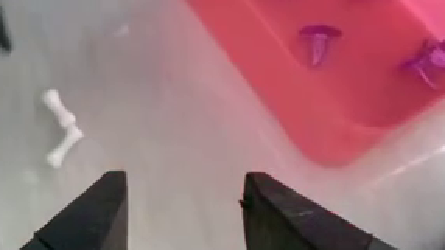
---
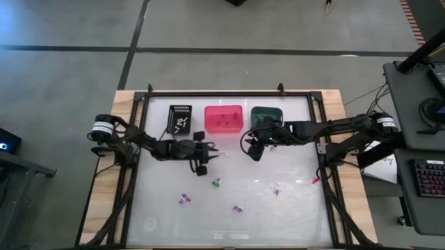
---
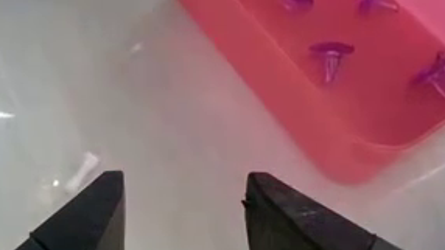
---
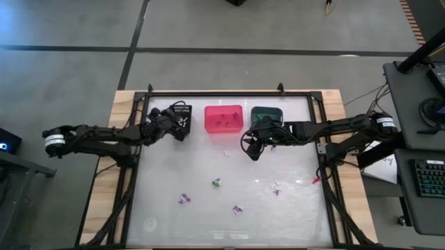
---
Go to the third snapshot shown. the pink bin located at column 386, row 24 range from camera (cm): 31
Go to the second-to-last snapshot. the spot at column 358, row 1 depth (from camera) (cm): 32
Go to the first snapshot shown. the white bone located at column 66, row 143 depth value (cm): 26
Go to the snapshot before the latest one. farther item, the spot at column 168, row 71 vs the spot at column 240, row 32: spot at column 168, row 71
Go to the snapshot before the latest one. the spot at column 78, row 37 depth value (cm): 30
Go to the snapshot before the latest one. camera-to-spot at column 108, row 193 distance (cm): 9
